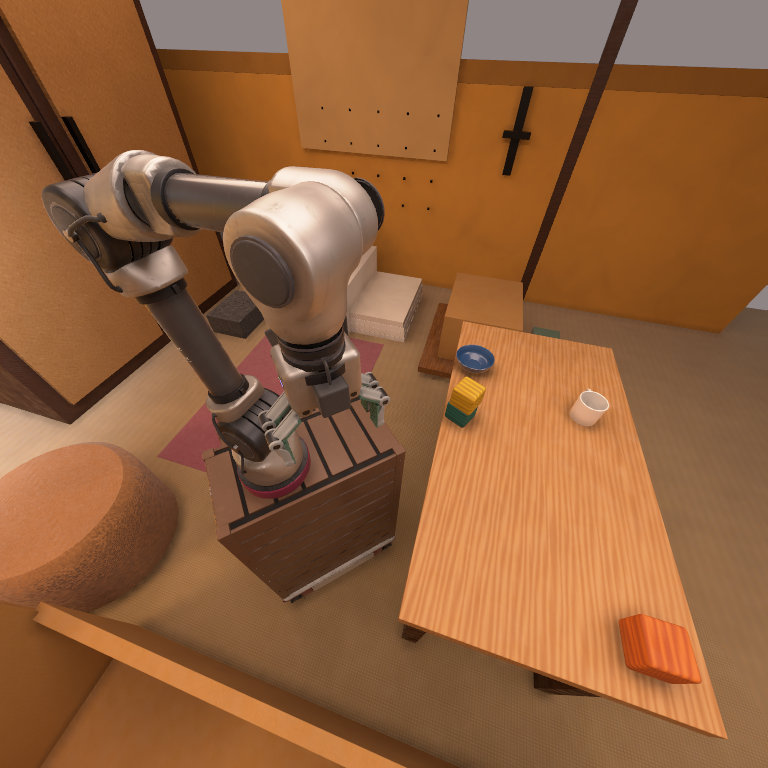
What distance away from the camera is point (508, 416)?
113.1 centimetres

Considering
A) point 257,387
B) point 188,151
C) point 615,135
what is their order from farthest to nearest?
point 188,151 > point 615,135 > point 257,387

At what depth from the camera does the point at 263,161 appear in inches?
110.57

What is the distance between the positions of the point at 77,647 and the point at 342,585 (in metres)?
0.90

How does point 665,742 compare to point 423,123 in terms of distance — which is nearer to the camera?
point 665,742

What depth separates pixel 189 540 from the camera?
59.87 inches

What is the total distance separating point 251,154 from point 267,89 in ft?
1.68

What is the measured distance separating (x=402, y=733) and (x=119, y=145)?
10.307 feet

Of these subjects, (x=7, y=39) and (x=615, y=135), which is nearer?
(x=7, y=39)

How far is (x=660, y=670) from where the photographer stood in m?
0.61

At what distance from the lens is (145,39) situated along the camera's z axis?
1.86 metres

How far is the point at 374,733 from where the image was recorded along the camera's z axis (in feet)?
3.38

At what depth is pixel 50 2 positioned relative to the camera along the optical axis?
1464 millimetres

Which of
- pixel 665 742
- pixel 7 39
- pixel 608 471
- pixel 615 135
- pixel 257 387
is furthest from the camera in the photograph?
pixel 615 135

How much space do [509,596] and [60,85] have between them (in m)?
2.83

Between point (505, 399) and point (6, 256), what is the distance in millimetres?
2353

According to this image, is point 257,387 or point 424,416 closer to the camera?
point 257,387

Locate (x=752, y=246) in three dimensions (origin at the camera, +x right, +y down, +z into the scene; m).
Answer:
(2.602, -0.971, 2.255)

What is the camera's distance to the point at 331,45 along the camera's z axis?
2.14 meters

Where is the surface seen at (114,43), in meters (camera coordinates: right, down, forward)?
(-1.457, -1.841, 1.727)

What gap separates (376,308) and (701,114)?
7.497 ft

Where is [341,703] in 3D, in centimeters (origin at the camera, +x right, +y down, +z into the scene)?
(-15.4, 115.5, 115.4)

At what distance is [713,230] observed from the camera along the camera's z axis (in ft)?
7.40
